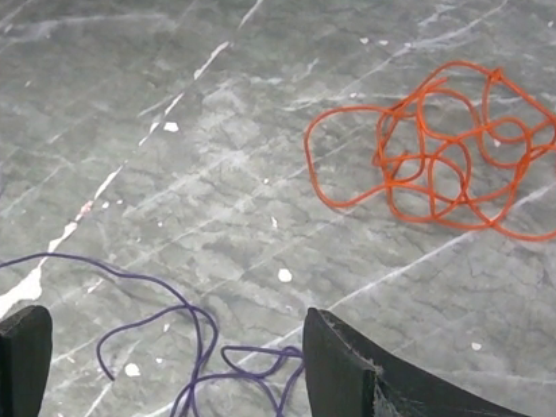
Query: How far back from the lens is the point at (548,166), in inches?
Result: 12.5 in
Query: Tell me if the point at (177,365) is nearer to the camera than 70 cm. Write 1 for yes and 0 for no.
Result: 1
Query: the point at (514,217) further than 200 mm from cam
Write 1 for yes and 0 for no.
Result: 1
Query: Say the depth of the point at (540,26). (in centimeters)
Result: 34.6 cm
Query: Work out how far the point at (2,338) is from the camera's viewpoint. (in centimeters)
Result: 11.0 cm
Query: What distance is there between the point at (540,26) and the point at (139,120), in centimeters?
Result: 22.9 cm
